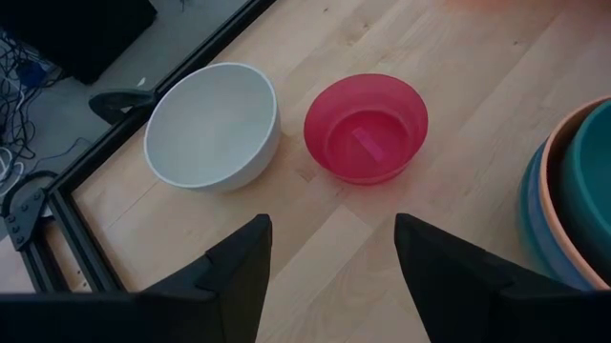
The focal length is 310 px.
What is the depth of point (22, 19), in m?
1.458
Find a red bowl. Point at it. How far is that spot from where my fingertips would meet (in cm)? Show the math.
Where the fingertips would meet: at (336, 228), depth ~ 11.0 cm
Red bowl: at (366, 128), depth ~ 34.3 cm
Ahead = object depth - fingertip depth = 34.3 - 11.0 = 23.3 cm
Right of the fingertips ~ 5.5 cm
Down from the fingertips ~ -7.0 cm
Distance = sqrt(ahead**2 + right**2 + down**2) = sqrt(23.3**2 + 5.5**2 + (-7.0)**2) = 24.9 cm
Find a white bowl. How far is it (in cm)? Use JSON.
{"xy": [212, 124], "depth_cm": 38.5}
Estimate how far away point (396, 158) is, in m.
0.319
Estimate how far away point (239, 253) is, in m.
0.074
